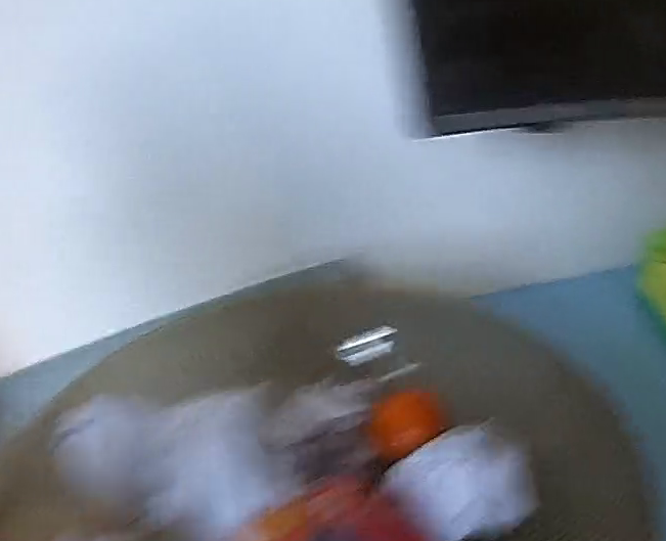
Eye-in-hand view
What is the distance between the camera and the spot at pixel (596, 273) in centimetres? 44.0
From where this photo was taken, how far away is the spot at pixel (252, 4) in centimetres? 30.8
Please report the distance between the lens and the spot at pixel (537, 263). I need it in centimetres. 42.2
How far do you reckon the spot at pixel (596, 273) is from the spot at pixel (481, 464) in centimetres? 26.8
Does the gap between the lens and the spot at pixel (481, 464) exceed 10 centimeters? Yes.
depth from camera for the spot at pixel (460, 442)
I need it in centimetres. 23.4
